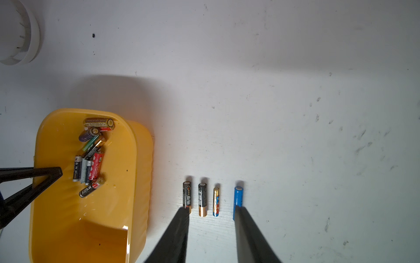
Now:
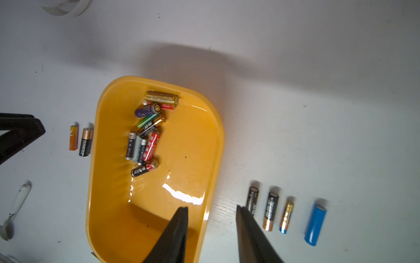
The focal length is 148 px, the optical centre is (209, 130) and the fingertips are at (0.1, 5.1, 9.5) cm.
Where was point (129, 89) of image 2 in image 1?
[67, 118]
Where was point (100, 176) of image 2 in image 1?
[45, 199]
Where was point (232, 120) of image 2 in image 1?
[162, 128]
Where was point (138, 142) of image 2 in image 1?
[84, 163]
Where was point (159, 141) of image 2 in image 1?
[103, 160]
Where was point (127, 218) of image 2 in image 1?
[79, 236]
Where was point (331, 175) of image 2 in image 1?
[243, 160]
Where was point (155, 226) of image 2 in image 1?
[108, 240]
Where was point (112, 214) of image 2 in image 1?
[61, 233]
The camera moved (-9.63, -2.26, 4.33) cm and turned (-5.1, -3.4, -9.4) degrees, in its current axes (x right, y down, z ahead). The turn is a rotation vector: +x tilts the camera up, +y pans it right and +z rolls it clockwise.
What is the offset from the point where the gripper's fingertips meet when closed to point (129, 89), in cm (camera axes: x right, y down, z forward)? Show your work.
Match in image 1: (67, 118)
Lens distortion: small
With the camera's turn undone = (67, 118) rotated by (5.1, 3.4, 9.4) degrees = (85, 84)
Shift in x = 85 - 129 = -44 px
Pixels from centre = 85 - 209 = -124 px
Depth = (focal length * move right - pixels from centre * move ahead) / shift = (148 * (-9.63) - (-124) * 4.33) / (-44) = (-1425.24 - (-536.92)) / (-44) = -888.32 / (-44) = 20.2 cm
Right of the camera ≈ -10.9 cm
Down from the camera ≈ -5.3 cm
From the fingertips = (right, down, depth) - fingertips = (-10.9, -5.3, 20.2) - (0.1, 5.1, 9.5) = (-11.0, -10.4, 10.7) cm
Between the fingers? no
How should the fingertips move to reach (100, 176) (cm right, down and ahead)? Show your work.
Match in image 1: (45, 199)
Lens distortion: small
With the camera's turn undone = (45, 199) rotated by (5.1, 3.4, 9.4) degrees = (60, 156)
Shift in x = 60 - 100 = -40 px
Pixels from centre = 60 - 209 = -149 px
Depth = (focal length * move right - pixels from centre * move ahead) / shift = (148 * (-9.63) - (-149) * 4.33) / (-40) = (-1425.24 - (-645.17)) / (-40) = -780.07 / (-40) = 19.5 cm
Right of the camera ≈ -14.4 cm
Down from the camera ≈ 5.6 cm
From the fingertips = (right, down, depth) - fingertips = (-14.4, 5.6, 19.5) - (0.1, 5.1, 9.5) = (-14.5, 0.5, 10.0) cm
Between the fingers? no
